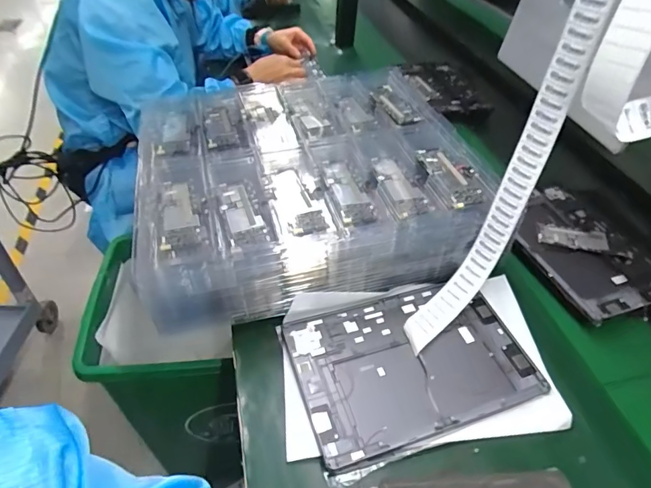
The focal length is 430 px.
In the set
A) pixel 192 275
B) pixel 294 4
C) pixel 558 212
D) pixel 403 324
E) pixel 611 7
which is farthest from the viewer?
pixel 294 4

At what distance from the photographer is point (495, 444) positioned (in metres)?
0.425

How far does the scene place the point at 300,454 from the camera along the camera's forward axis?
415 millimetres

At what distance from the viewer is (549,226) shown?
64.4cm

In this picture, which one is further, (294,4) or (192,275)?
(294,4)

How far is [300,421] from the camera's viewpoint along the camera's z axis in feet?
1.418

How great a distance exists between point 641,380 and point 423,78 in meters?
0.776

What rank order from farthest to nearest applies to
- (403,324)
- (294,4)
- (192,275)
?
1. (294,4)
2. (403,324)
3. (192,275)

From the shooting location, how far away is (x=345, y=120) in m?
0.670

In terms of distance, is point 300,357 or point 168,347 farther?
point 168,347

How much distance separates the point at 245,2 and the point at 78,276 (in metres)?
1.081

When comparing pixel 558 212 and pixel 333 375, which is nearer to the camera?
pixel 333 375

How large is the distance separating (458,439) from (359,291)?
0.187 metres

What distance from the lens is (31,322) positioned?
1.188 metres

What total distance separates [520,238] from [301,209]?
0.317 metres

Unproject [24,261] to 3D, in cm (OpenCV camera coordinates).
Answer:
(-103.6, 5.9, 149.4)

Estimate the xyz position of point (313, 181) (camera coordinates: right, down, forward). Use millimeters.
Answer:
(-16, -80, 555)

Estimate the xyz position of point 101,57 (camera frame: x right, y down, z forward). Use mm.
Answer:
(-385, -321, 747)

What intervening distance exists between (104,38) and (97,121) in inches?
6.77

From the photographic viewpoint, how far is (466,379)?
18.47 inches

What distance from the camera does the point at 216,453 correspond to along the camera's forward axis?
0.870 m

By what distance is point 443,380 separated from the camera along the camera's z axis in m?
0.467

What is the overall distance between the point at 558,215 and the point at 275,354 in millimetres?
476
